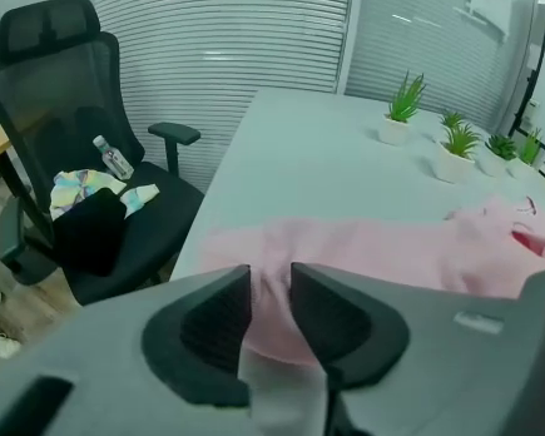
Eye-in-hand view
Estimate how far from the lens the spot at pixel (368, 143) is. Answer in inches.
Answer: About 11.6 in.
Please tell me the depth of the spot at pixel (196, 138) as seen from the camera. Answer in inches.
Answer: About 21.1 in.
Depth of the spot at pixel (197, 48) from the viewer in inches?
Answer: About 19.0 in.
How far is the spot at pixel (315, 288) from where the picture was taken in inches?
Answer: About 3.8 in.
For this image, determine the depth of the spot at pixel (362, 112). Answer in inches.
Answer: About 16.9 in.
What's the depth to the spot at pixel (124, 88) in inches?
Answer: About 22.7 in.
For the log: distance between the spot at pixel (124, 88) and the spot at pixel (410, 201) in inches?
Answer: About 41.7 in.
